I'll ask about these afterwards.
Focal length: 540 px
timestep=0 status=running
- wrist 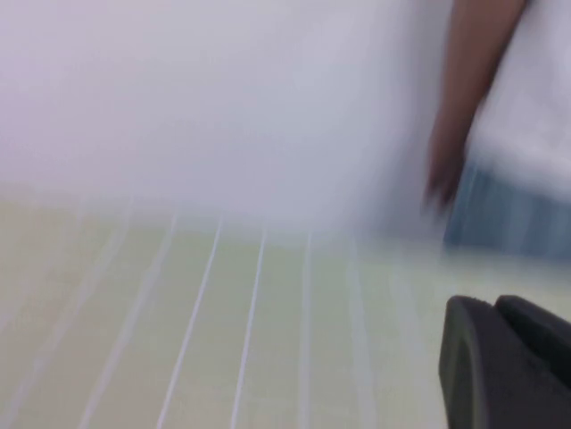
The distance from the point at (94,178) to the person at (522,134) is 23.9 inches.
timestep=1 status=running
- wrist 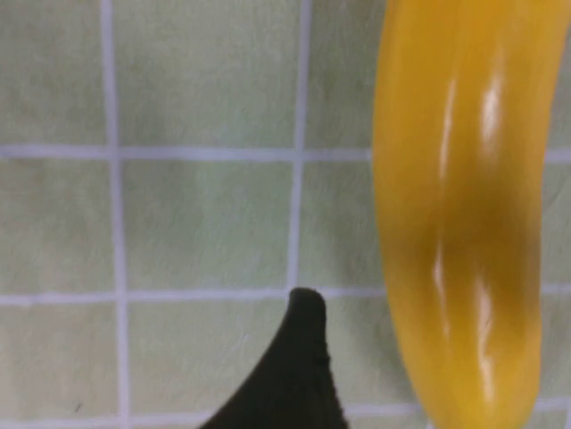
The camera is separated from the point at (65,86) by 5.5 inches.
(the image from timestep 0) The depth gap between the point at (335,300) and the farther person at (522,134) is 6.0 inches.
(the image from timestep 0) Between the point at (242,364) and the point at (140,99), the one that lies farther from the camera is the point at (140,99).
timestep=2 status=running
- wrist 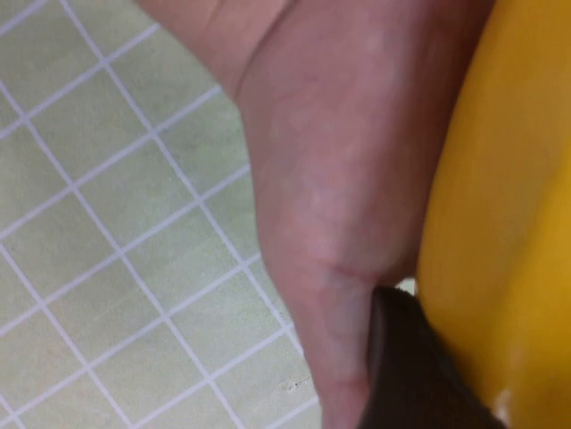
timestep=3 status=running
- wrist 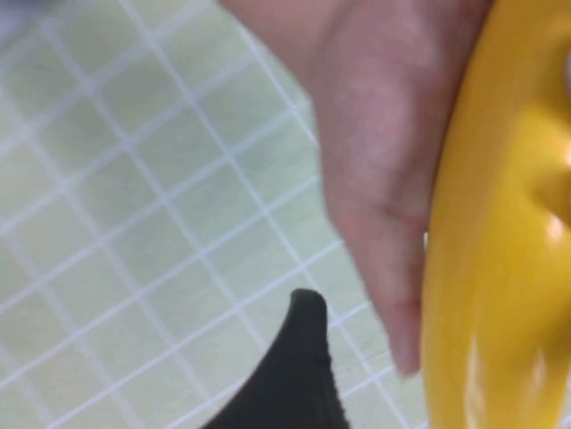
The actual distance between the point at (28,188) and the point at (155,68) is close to 4.4 inches.
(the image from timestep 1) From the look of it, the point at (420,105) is 4.6 inches from the camera.
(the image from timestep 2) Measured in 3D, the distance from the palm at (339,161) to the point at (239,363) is 8.1 inches.
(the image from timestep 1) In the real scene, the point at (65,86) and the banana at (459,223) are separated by 4.1 inches, point to point.
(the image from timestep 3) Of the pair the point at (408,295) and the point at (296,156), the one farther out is the point at (296,156).
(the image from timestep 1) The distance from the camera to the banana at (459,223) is 4.8 inches.
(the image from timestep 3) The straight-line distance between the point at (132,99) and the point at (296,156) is 4.2 inches.
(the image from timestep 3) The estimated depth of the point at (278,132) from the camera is 12.9 inches.
